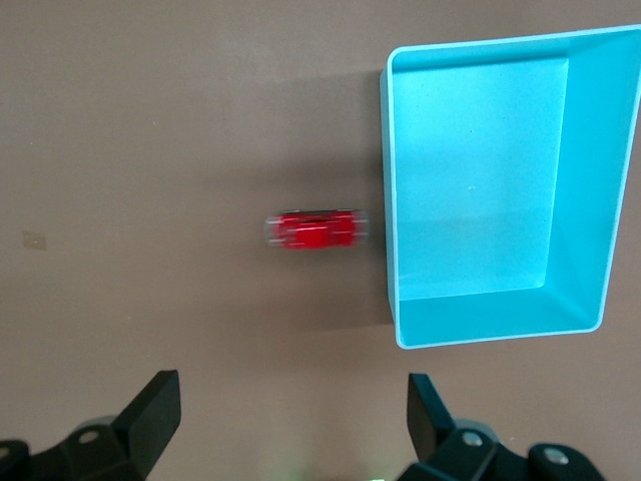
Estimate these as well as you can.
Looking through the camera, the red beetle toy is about 468 mm away.
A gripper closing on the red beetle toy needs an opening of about 48 mm.
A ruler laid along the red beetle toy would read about 132 mm.
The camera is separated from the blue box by 438 mm.
